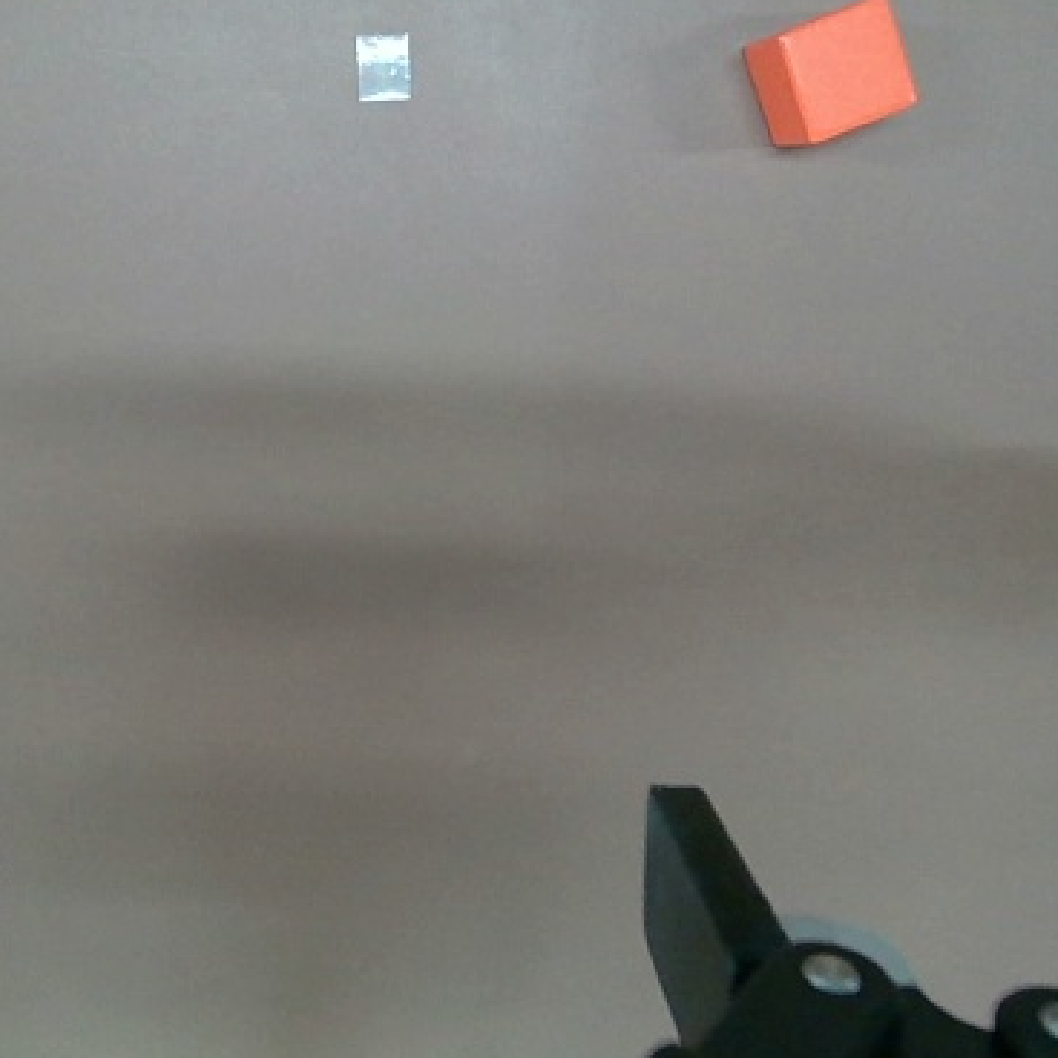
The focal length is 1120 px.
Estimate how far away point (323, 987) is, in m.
0.606
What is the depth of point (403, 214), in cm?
53.0
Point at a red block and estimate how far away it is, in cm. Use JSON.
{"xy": [832, 76], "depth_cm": 47.5}
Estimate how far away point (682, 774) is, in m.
0.583
